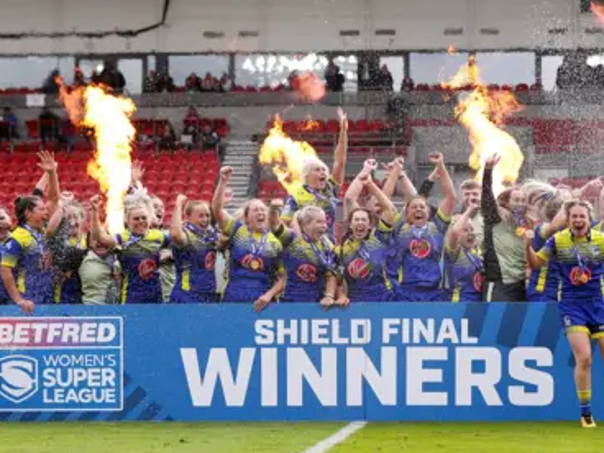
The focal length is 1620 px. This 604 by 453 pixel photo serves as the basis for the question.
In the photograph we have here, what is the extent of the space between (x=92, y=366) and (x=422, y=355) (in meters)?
3.04

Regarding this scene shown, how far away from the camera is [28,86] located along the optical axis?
40196 mm

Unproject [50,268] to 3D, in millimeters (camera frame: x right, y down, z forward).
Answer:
(-2386, 396, 15491)

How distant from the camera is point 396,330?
14.6m

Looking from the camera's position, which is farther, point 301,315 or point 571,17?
point 571,17

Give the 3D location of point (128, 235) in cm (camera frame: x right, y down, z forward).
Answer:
(-160, 8, 1510)

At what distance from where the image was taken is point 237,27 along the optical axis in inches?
1566

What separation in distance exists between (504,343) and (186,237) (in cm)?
307

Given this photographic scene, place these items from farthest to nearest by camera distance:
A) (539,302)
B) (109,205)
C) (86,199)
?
(86,199), (109,205), (539,302)

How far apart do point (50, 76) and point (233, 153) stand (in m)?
5.62

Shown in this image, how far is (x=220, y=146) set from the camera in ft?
124

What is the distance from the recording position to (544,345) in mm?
14415

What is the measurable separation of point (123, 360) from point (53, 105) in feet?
82.5

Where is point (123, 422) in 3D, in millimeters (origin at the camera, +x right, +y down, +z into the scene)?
(-1618, 1784, 14843)

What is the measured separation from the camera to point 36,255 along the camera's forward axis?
599 inches

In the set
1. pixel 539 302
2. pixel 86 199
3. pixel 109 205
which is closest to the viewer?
pixel 539 302

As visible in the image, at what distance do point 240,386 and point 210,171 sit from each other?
72.5 ft

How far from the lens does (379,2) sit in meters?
39.4

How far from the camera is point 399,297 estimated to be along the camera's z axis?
15.3 m

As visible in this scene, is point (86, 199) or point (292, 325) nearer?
point (292, 325)

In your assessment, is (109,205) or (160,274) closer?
(160,274)

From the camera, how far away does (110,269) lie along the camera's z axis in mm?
16127

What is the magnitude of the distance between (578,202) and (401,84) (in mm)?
25072
